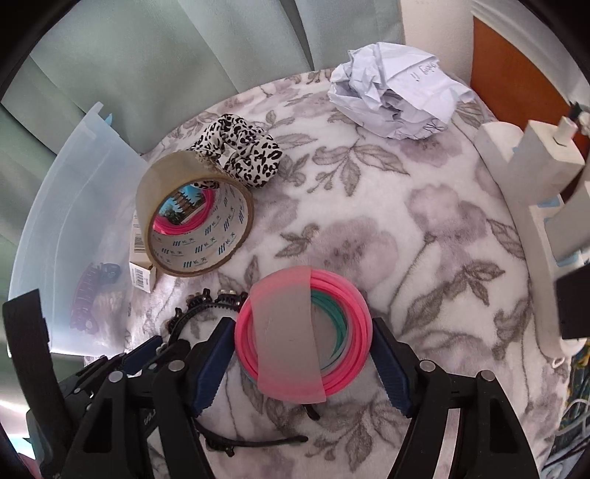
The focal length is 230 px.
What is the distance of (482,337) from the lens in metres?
0.097

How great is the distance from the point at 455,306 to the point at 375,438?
94 millimetres

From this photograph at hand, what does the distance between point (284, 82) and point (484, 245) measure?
30.1 centimetres

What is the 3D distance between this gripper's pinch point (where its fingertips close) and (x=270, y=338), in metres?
0.038

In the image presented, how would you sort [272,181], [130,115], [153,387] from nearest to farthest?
[153,387] → [272,181] → [130,115]

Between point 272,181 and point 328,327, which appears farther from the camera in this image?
point 272,181

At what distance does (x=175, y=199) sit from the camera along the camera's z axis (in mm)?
195

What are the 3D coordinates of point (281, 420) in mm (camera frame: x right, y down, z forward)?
(-12, 106, 121)

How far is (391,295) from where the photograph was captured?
0.127 m

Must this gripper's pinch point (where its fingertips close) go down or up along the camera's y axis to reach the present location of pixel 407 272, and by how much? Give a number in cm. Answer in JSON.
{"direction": "up", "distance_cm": 2.8}

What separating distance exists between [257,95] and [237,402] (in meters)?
0.356

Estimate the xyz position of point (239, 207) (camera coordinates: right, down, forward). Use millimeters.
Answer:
(-48, -41, 172)

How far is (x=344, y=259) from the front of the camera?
0.145m

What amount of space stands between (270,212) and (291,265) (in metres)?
0.051

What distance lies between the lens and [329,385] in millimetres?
91

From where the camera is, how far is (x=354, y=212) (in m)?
0.153

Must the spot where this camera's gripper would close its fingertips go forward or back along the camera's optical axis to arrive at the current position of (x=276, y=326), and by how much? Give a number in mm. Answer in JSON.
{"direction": "back", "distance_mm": 34}

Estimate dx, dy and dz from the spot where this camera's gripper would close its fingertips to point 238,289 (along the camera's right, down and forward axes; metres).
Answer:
(-0.048, -0.013, 0.037)

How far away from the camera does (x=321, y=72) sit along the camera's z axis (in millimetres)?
224

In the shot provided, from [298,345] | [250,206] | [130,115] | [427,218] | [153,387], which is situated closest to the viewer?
[153,387]

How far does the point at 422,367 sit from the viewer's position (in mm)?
74

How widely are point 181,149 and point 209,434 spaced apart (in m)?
0.368

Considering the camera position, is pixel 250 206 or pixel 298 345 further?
pixel 250 206

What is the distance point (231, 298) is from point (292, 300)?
0.079m

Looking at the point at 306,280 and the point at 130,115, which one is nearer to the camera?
the point at 306,280

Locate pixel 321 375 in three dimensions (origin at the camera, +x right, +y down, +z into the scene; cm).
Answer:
(1.0, 5.3, 9.2)

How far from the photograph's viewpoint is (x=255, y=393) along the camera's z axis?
0.438ft
